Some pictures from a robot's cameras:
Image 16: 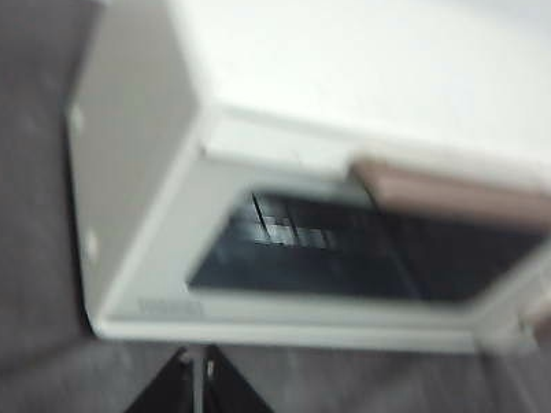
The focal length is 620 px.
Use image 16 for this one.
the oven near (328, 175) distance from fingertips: 181mm
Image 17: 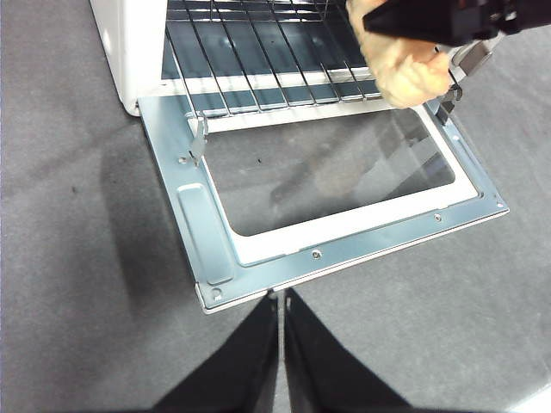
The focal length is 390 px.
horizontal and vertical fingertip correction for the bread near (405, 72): right: 91mm; up: 63mm
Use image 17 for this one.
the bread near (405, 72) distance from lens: 291mm
